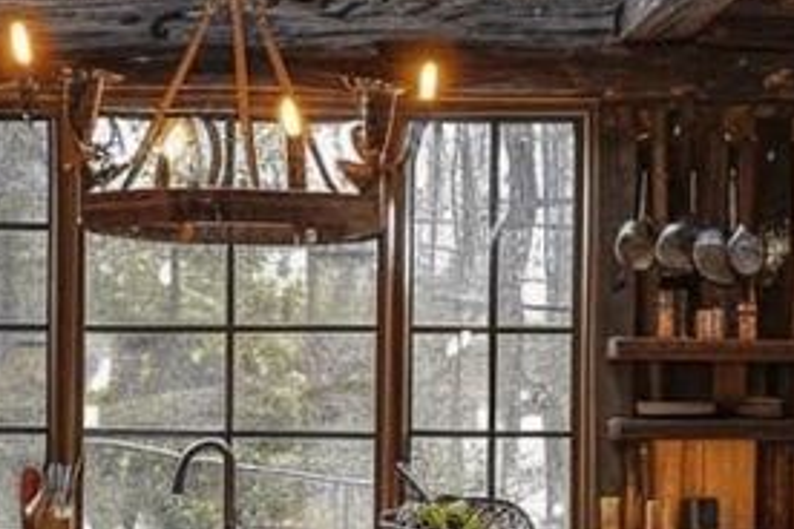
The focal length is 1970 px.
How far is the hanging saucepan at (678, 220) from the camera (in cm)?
646.5
